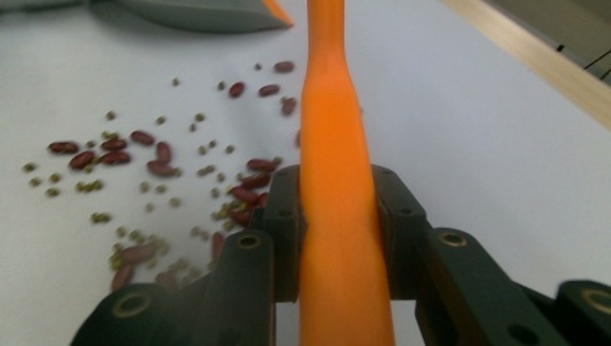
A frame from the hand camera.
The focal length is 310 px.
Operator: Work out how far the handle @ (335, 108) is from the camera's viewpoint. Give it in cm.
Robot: 8.6
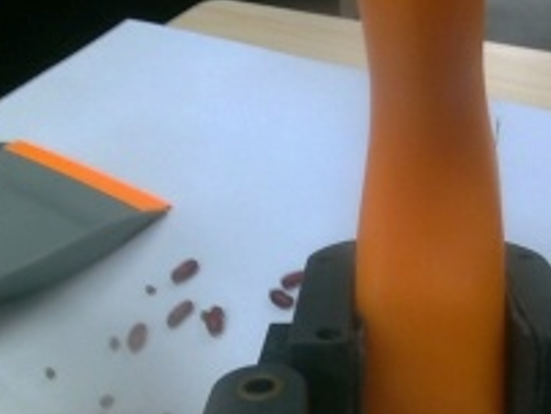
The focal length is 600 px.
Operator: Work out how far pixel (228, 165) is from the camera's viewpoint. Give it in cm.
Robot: 40.0
